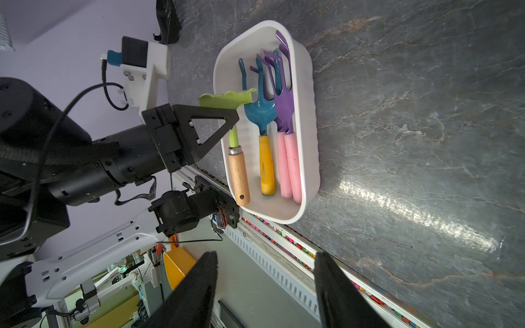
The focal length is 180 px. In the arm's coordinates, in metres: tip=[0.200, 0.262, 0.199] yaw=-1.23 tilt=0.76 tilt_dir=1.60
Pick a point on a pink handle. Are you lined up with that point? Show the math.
Pink handle: at (290, 138)
Spot straight below the gripper: (367, 173)
Gap right in the picture ≈ -0.097 m
Gap up in the picture ≈ 0.034 m
Picture right, in the arm's axes = (cos(yaw), sin(yaw)) = (cos(-1.23), sin(-1.23)) = (0.334, -0.942)
Picture up, in the arm's axes = (-sin(yaw), cos(yaw)) = (0.942, 0.334)
Move = gap right * picture right + gap up * picture up = -0.097 * (0.334, -0.942) + 0.034 * (0.942, 0.334) = (0.000, 0.103) m
New position = tip + move = (0.200, 0.262) + (0.000, 0.103) = (0.200, 0.365) m
Length of the move = sqrt(0.000^2 + 0.103^2) = 0.103 m
Lined up (within 0.02 m)? 0.103 >= 0.02, so no
